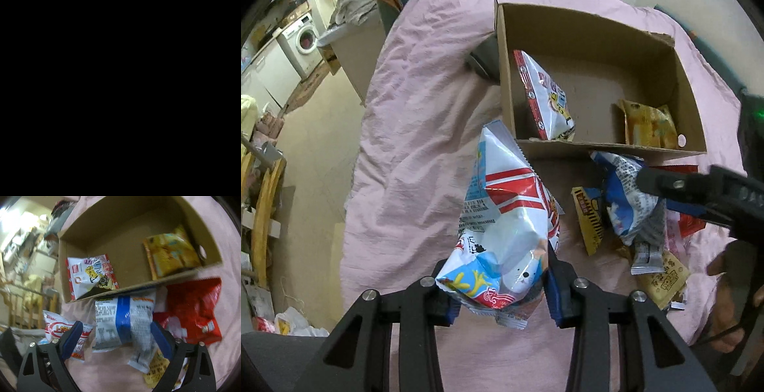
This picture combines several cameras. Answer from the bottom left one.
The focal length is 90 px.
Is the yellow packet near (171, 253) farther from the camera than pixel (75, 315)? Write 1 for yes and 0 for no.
0
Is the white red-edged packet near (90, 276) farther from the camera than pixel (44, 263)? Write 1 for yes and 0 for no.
0
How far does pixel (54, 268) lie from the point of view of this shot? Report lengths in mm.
2036 mm
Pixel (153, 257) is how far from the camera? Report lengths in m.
0.148 m
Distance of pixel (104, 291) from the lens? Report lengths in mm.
189 mm
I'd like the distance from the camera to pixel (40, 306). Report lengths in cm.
117.1 cm
